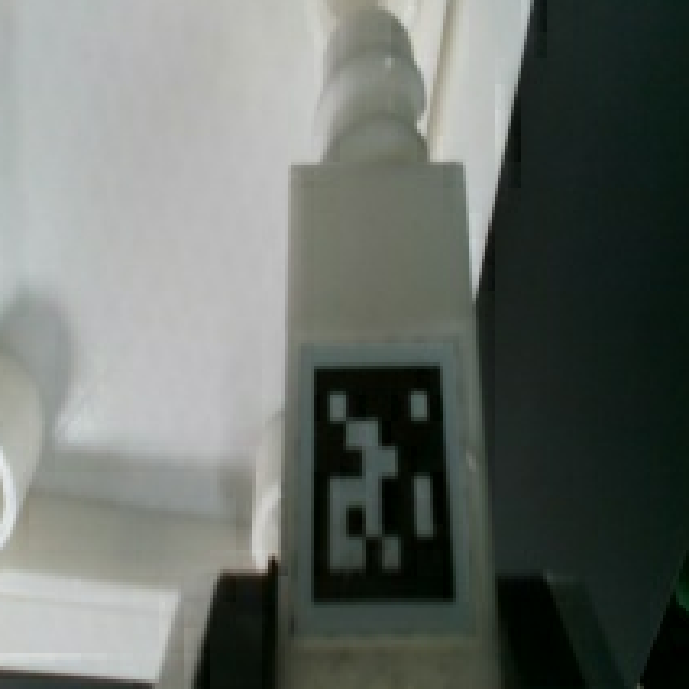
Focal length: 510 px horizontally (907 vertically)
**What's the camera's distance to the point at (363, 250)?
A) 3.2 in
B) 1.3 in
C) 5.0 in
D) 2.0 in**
A)

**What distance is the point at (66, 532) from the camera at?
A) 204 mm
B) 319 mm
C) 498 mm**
A)

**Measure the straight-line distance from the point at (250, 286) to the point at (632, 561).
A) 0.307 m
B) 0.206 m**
B)

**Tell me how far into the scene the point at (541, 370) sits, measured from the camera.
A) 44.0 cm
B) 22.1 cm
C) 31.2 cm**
B)

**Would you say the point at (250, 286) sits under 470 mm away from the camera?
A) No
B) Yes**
B)

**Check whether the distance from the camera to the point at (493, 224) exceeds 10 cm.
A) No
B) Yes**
B)

